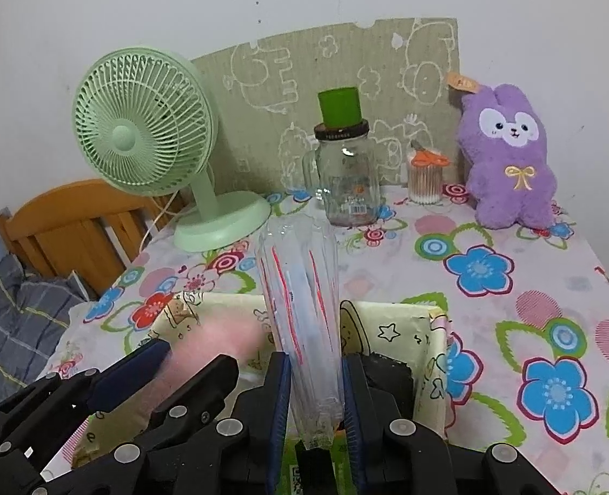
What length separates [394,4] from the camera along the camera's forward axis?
1.280 feet

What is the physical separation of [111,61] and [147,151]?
0.13m

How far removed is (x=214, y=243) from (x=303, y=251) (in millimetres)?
376

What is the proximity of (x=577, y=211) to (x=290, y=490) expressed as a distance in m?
0.66

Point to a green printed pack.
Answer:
(296, 483)

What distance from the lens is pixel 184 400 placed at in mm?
114

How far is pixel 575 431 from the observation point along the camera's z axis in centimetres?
16.2

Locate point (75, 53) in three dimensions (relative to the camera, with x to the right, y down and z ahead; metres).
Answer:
(-0.505, -0.444, 0.514)

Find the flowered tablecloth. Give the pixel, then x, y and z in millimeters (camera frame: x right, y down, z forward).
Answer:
(507,321), at (194, 67, 271)

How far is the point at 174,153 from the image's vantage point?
0.38 meters

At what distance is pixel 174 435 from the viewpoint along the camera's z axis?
0.295 ft

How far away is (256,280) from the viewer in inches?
16.06

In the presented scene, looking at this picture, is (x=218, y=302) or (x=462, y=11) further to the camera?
(x=462, y=11)

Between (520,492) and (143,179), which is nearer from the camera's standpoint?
(520,492)

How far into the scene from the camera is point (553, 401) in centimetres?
19.1

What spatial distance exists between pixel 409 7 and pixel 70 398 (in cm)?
57.4

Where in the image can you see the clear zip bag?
[299,299]

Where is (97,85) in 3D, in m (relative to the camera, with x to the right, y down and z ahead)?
(-0.263, -0.213, 0.328)

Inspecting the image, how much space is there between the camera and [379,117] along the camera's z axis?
0.50 meters

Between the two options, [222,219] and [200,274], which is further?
[222,219]
